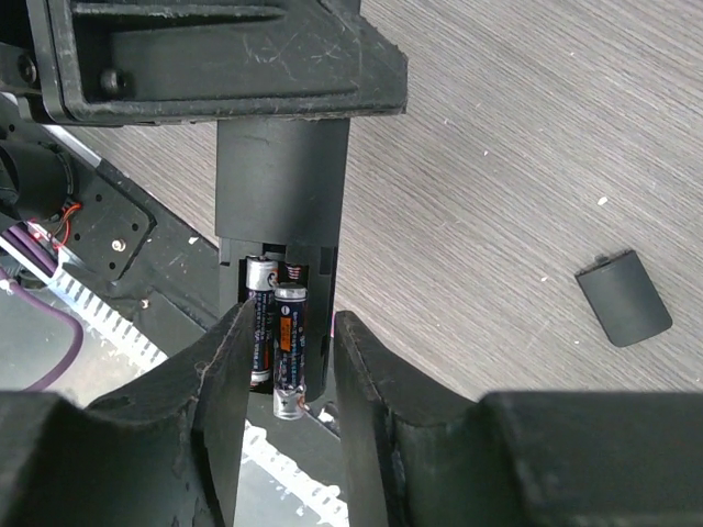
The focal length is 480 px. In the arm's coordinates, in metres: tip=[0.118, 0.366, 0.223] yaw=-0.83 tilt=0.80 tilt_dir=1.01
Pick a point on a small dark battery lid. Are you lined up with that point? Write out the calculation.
Small dark battery lid: pixel (617, 286)
Where the gripper would land, going straight down: (291, 318)
Error right in the picture ≈ 0.159 m
Error up in the picture ≈ -0.014 m (measured in the arm's xy plane; from this camera angle, the point appears above the landing spot)
Picture right, in the arm's axes = (cos(yaw), sin(yaw)) = (cos(-0.83), sin(-0.83)) = (0.675, -0.738)
Picture up, in the arm's axes = (-sin(yaw), cos(yaw)) = (0.738, 0.675)
Move = error right * picture right + error up * picture up = 0.159 * (0.675, -0.738) + (-0.014) * (0.738, 0.675) = (0.097, -0.127) m
Target = tip + move = (0.118, 0.366) + (0.097, -0.127) = (0.215, 0.239) m
Length of the move = sqrt(0.097^2 + (-0.127)^2) = 0.160 m
Lined up (within 0.02 m)? 0.160 >= 0.02, so no
